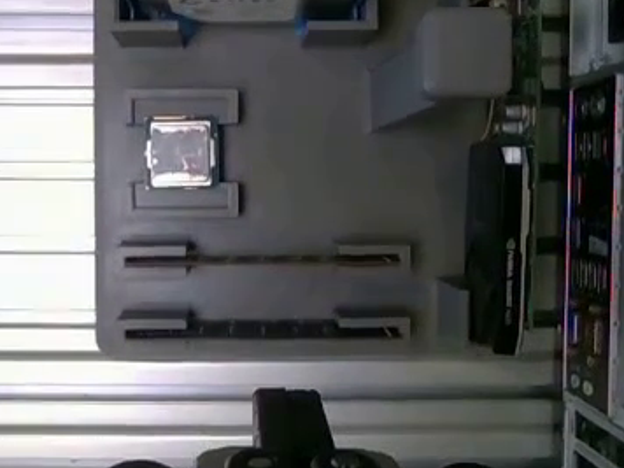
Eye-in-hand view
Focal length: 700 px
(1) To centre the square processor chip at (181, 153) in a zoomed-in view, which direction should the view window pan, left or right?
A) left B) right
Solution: A
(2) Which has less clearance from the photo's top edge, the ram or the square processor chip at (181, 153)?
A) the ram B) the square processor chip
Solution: B
